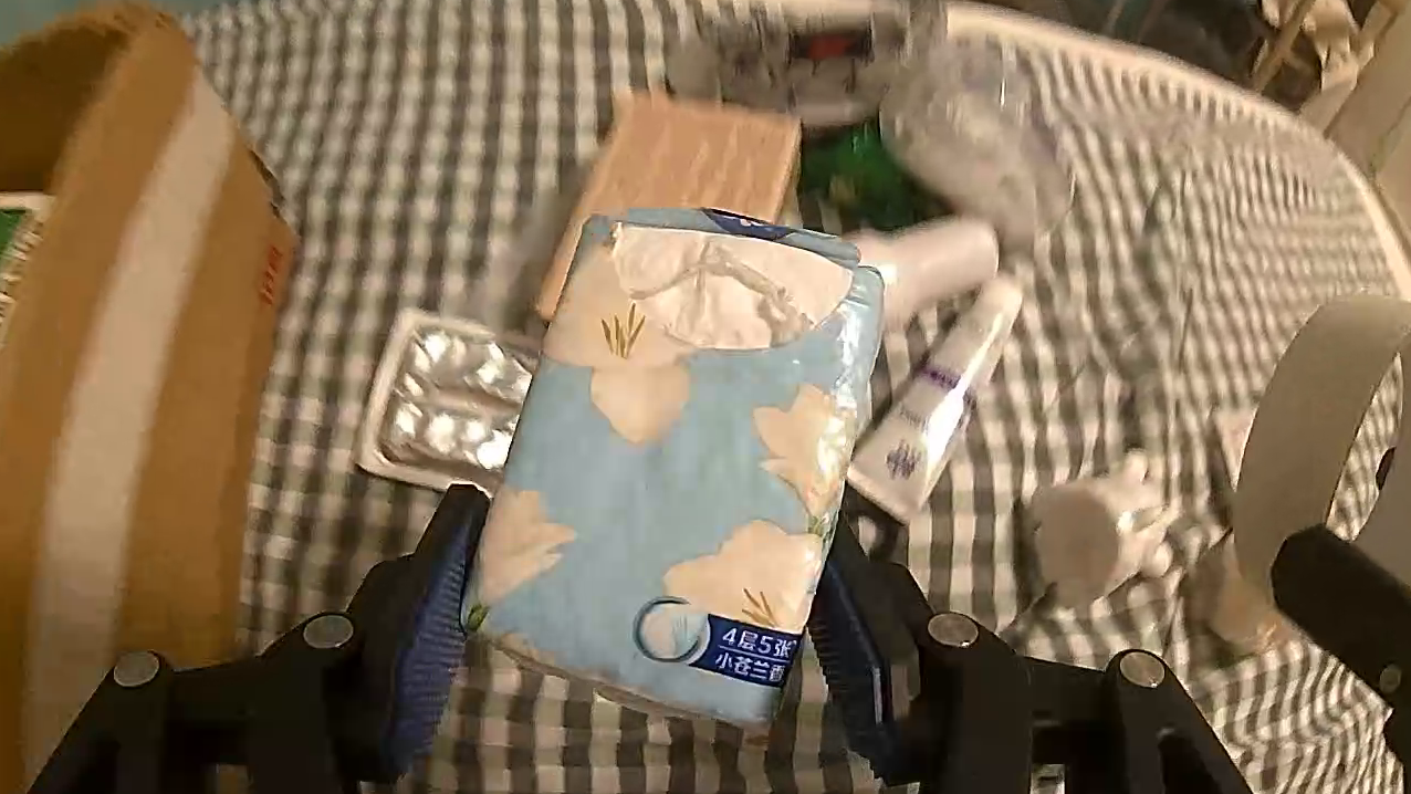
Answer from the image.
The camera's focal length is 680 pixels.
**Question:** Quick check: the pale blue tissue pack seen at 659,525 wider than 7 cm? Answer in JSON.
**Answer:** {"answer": false}

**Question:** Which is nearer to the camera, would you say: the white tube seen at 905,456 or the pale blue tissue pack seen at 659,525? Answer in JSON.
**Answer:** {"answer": "pale blue tissue pack"}

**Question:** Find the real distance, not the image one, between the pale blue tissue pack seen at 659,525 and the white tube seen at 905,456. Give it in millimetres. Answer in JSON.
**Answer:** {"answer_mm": 202}

